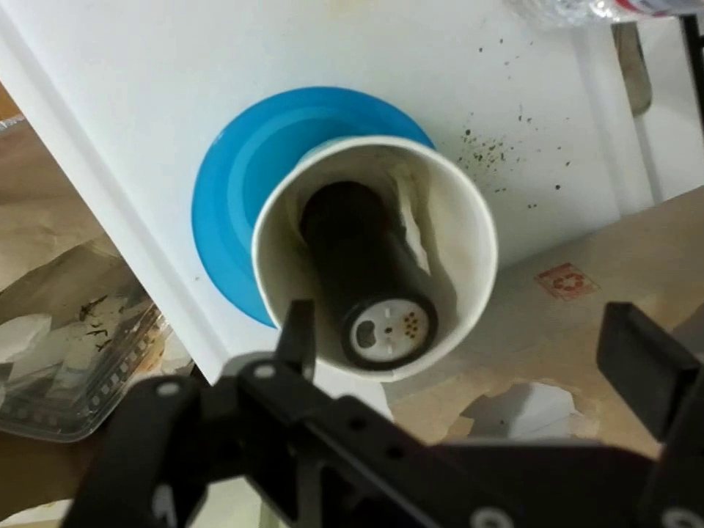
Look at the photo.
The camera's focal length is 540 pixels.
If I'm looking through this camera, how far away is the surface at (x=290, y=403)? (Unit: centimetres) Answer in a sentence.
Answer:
The distance from the camera to the surface at (x=290, y=403) is 10.3cm.
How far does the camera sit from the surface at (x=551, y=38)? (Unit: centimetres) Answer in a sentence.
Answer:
Seen from the camera, the surface at (x=551, y=38) lies at a depth of 27.7cm.
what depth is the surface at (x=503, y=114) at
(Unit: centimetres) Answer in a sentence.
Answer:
The distance from the camera to the surface at (x=503, y=114) is 28.8cm.
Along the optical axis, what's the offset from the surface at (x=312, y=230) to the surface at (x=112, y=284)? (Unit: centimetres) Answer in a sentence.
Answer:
The depth offset of the surface at (x=112, y=284) relative to the surface at (x=312, y=230) is 29.4cm.
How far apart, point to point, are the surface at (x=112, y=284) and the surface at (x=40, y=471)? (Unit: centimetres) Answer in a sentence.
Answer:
The actual distance between the surface at (x=112, y=284) and the surface at (x=40, y=471) is close to 19.1cm.
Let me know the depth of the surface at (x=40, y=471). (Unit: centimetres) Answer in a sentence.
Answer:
The camera sees the surface at (x=40, y=471) at a depth of 51.8cm.
